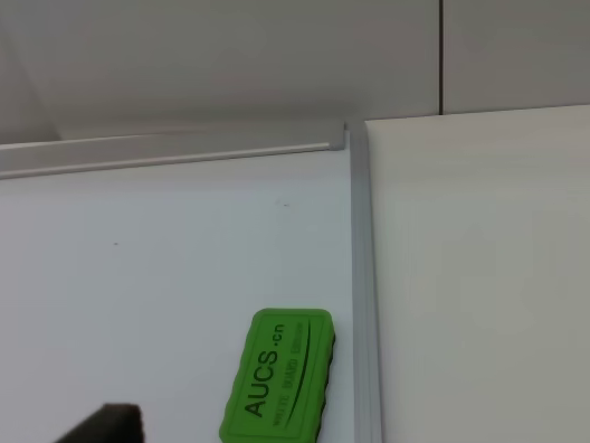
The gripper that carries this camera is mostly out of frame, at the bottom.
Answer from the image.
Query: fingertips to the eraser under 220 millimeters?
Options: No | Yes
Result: No
